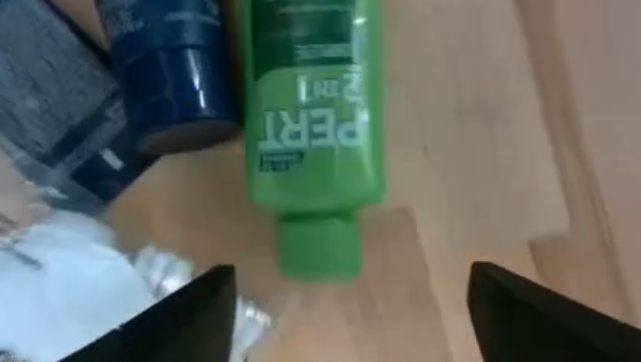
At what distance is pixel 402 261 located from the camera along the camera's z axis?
14.4cm

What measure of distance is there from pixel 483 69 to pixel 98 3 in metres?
0.104

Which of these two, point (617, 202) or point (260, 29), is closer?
point (260, 29)

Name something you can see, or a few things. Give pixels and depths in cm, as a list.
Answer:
- green bottle (307, 80): 11.8 cm

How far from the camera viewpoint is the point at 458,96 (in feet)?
0.470

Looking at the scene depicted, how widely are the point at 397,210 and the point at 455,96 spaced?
0.118 ft

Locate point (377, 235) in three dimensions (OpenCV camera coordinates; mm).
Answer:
(17, 16, 144)

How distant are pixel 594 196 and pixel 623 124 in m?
0.022

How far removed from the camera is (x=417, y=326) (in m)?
0.145

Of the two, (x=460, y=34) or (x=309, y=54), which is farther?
(x=460, y=34)

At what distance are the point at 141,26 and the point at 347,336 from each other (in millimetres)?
100

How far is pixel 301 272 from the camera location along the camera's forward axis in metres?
0.125

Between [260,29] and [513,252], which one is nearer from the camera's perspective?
[260,29]

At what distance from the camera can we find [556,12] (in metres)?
0.143

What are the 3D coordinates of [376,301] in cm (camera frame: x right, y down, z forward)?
(1.6, 3.5, 14.5)

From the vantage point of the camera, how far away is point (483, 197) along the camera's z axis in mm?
144

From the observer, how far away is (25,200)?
0.144m

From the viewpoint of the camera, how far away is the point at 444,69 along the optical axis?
14.3cm
